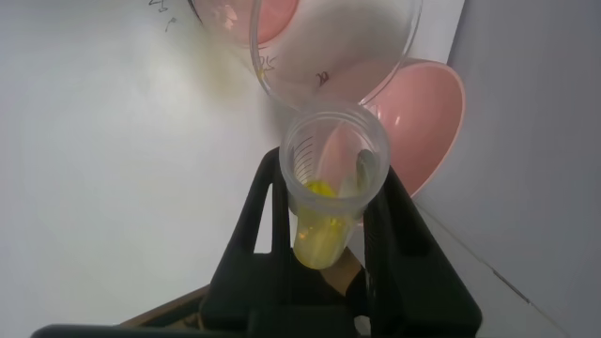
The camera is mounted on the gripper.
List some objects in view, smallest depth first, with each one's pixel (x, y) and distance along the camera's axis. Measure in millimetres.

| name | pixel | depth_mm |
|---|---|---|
| clear beaker | [300, 52] | 234 |
| pink bowl | [421, 110] | 280 |

